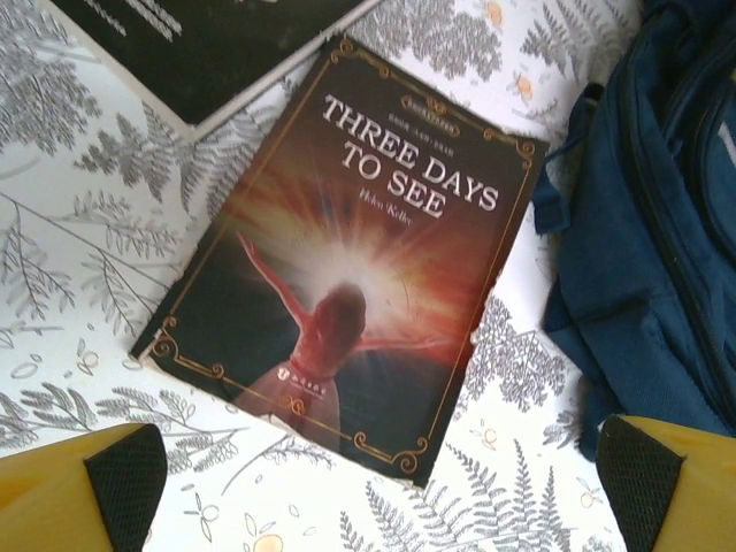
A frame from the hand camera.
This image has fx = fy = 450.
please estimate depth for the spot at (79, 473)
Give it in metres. Roughly 0.070 metres from the viewpoint.
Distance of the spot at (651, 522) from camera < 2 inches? No
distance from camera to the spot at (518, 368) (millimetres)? That's 260 millimetres.
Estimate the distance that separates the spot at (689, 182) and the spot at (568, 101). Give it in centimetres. About 10.9 centimetres, straight-line.
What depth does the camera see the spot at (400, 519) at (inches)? Looks like 8.6 inches.
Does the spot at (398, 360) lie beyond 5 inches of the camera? Yes
